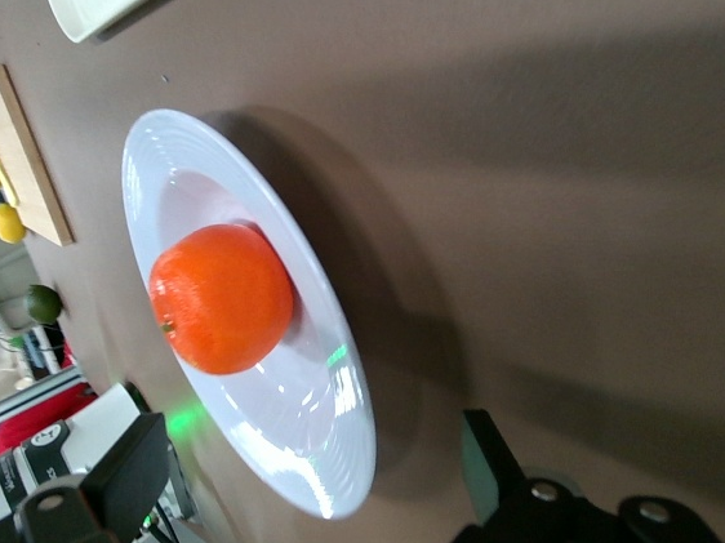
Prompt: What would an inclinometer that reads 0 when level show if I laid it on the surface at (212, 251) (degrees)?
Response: 80

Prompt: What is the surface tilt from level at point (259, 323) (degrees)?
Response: 85

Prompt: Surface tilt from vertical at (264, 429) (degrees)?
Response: 66

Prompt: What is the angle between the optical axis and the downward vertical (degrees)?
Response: 54

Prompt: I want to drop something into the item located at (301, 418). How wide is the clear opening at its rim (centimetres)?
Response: 20

